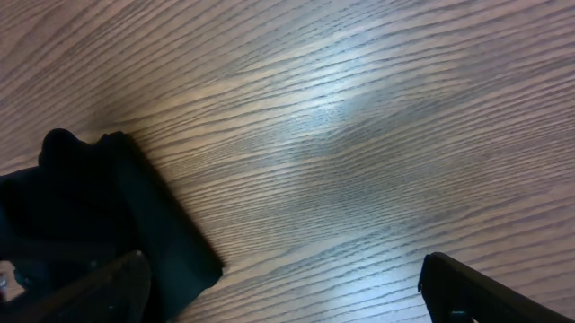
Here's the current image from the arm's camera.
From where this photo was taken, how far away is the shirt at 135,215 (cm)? 26.7
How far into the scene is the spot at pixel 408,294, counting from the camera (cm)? 25.0
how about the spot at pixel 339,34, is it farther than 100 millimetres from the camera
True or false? True.
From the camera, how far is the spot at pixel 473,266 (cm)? 23.6
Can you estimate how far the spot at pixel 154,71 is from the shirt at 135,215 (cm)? 13.4
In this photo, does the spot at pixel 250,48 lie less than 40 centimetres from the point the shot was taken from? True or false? True.
